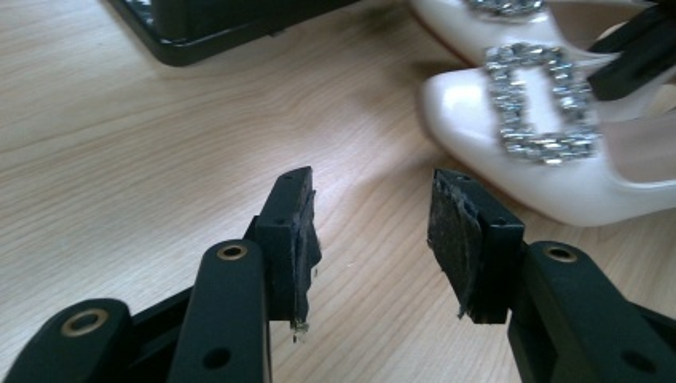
Would shoving the shoe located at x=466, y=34 leftward bring it closer to the middle of the picture?
Answer: yes
Cropping in from just one edge, from which edge, bottom or top, would the rhinestone buckle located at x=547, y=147 survive longer than the shoe?
Answer: top
If the picture were flipped upside down, would the rhinestone buckle be above the shoe?
Answer: yes
If this photo were printed as a transparency, would the shoe appear on the right or left when viewed face-up?
Answer: right
